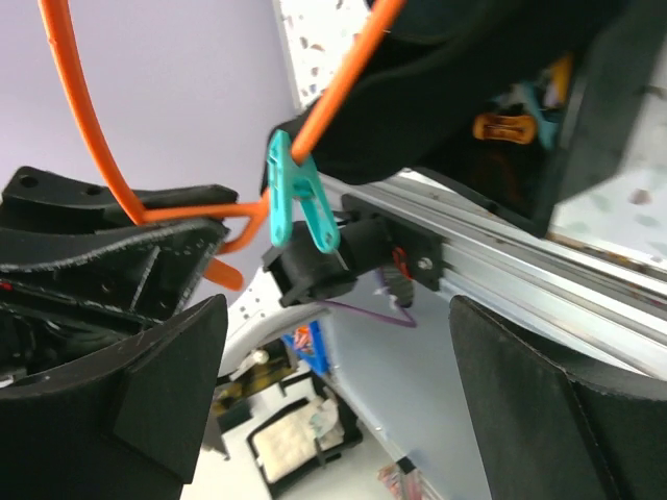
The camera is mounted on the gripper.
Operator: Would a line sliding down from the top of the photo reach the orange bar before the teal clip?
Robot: Yes
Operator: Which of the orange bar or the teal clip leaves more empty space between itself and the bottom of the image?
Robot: The orange bar
